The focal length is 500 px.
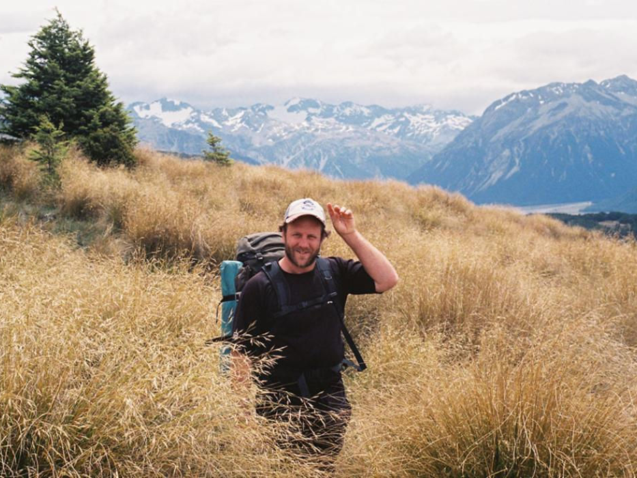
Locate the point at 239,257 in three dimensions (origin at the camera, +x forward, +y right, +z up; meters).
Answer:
(4.06, -0.64, -0.15)

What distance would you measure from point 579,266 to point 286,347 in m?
7.13

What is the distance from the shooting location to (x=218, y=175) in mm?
13064

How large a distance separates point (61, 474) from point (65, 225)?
643 centimetres

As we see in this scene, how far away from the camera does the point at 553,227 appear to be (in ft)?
62.0

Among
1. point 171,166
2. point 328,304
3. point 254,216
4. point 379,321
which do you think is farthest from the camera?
point 171,166

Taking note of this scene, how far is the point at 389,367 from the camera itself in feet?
13.8

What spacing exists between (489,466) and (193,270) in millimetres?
4258

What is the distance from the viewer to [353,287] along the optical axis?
372cm

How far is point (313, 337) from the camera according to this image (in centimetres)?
337

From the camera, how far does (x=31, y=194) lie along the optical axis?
8.85 m

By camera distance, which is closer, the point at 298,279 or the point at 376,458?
the point at 376,458

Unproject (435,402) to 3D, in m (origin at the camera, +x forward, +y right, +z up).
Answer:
(2.68, 0.62, -0.87)

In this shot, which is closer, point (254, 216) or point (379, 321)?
point (379, 321)

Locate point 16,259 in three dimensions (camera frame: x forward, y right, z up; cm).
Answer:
(447, -269, -19)

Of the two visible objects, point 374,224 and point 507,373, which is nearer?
point 507,373

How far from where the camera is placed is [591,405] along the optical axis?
8.37ft

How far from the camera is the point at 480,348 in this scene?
155 inches

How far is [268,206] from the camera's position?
33.7ft

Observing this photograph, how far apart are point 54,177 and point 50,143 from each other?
0.73 m

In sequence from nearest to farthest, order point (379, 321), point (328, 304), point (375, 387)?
point (328, 304), point (375, 387), point (379, 321)

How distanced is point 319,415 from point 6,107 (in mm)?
14465

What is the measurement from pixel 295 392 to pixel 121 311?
1.38m
